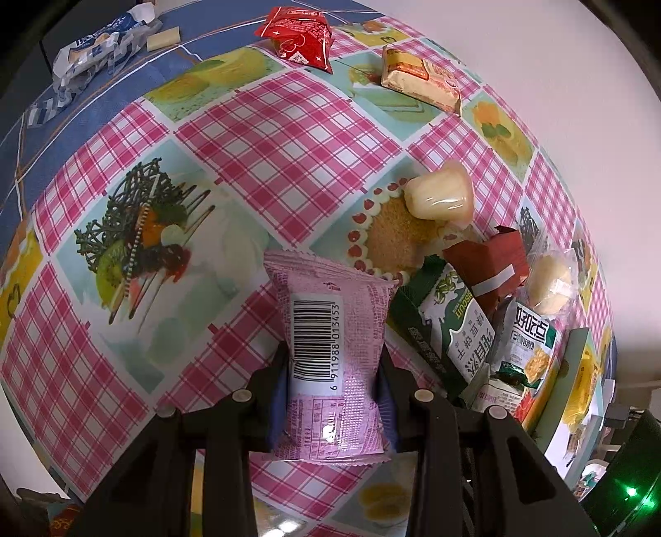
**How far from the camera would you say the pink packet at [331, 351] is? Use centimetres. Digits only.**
9.6

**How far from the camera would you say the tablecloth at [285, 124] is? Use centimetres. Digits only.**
15.1

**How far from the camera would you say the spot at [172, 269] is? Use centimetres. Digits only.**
11.8

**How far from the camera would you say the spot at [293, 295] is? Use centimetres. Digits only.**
9.9

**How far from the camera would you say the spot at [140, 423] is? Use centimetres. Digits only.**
9.7

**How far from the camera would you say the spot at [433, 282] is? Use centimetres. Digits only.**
13.6

